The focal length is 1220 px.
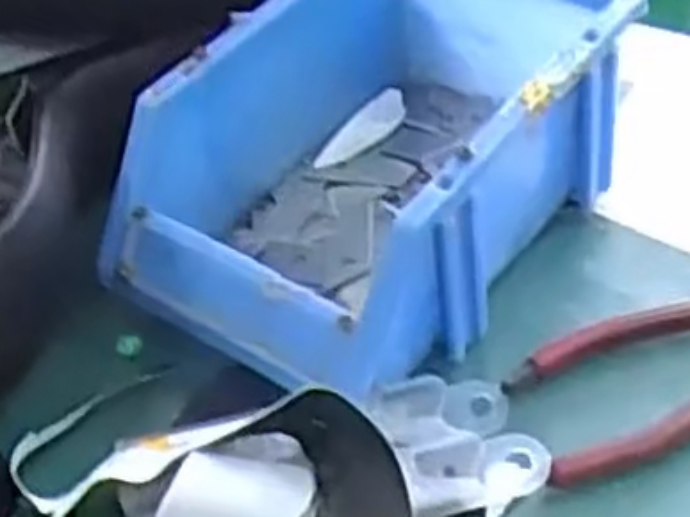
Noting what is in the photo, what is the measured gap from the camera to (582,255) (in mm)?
456

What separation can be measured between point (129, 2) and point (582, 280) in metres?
0.208

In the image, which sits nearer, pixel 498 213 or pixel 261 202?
pixel 498 213

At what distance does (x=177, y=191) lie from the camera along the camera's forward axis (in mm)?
440

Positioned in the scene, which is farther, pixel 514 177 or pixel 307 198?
pixel 307 198

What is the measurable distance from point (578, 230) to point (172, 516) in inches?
7.79

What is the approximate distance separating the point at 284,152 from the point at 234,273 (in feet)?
0.323

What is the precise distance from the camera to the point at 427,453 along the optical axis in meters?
0.374

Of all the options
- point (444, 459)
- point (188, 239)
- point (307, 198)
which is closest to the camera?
point (444, 459)

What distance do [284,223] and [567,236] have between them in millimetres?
108

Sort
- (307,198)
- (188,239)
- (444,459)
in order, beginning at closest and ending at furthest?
1. (444,459)
2. (188,239)
3. (307,198)

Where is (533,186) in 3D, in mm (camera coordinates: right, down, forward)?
(68, -26, 438)

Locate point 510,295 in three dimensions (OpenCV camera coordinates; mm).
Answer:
(60, 13, 440)

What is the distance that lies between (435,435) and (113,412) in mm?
115

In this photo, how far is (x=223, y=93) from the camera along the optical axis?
44.4 cm

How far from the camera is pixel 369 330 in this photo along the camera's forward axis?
378 millimetres

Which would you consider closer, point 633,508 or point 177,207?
point 633,508

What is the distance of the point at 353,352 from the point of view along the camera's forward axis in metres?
0.377

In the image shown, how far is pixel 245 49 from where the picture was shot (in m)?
0.445

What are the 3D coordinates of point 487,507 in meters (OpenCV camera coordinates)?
(0.044, 0.077, 0.372)

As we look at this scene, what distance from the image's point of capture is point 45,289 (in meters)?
0.412

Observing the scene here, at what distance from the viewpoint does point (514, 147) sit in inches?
15.64

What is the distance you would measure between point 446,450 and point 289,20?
6.99 inches
